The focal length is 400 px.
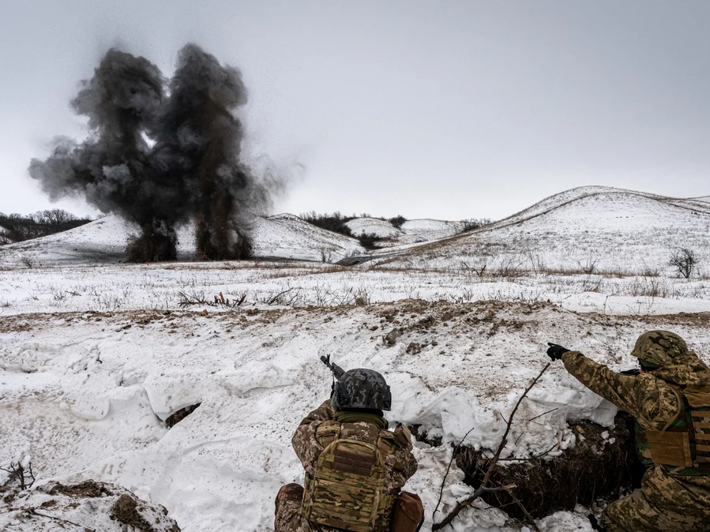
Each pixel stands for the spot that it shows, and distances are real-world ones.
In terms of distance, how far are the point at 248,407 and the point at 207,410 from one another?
1.57 ft

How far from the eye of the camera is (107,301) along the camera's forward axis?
9.72m

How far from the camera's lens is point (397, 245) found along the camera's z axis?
56309 millimetres

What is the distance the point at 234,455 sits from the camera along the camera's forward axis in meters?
3.81

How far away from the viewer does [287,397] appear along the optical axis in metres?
4.38

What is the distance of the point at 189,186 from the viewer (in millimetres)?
31529

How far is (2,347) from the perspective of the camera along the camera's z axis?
584 centimetres

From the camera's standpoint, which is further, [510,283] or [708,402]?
[510,283]

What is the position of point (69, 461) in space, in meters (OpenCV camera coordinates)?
(-3.09, 2.11, 4.25)

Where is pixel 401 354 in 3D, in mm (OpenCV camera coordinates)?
(532, 1024, 4721)

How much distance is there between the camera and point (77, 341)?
19.8 ft

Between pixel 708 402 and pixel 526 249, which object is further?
pixel 526 249

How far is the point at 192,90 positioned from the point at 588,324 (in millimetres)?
34688

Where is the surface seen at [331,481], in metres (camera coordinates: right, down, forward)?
(-0.14, 1.20, 2.24)

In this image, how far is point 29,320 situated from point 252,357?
4914mm

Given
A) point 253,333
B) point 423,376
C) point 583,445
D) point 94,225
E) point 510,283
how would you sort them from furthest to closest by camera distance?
point 94,225, point 510,283, point 253,333, point 423,376, point 583,445

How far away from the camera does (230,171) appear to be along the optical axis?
31786 millimetres

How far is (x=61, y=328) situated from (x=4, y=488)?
4726 mm

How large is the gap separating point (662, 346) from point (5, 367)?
25.2ft

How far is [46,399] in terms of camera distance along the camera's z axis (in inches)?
195

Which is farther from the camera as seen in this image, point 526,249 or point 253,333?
point 526,249

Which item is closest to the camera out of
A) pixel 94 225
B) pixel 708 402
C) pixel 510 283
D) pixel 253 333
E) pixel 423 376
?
pixel 708 402

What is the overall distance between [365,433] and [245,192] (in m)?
32.5
